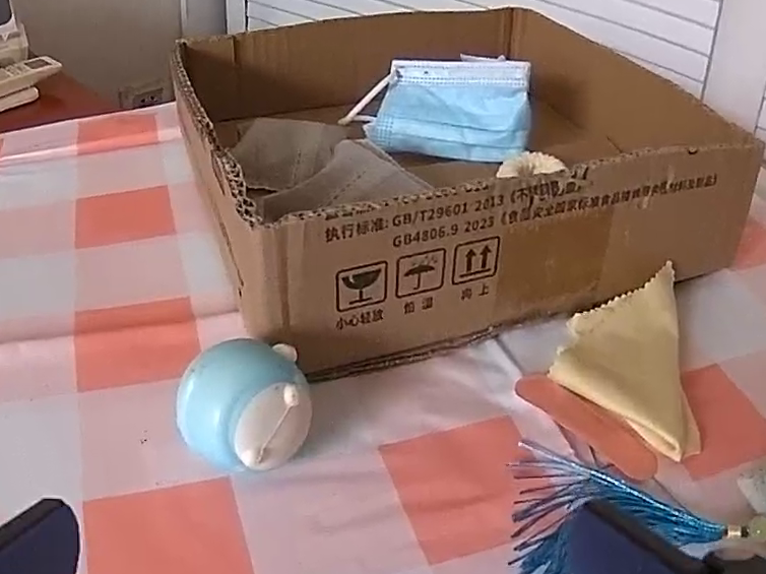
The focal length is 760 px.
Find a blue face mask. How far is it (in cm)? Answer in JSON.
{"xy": [448, 111], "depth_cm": 41.2}
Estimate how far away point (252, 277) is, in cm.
28.2
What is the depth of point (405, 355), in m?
0.314
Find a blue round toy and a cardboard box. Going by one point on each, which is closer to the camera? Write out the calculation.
Blue round toy: at (245, 395), depth ≈ 24.5 cm
Cardboard box: at (415, 275), depth ≈ 28.9 cm
Comparison: 24.5 < 28.9
Closer: blue round toy
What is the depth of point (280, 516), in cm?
25.6
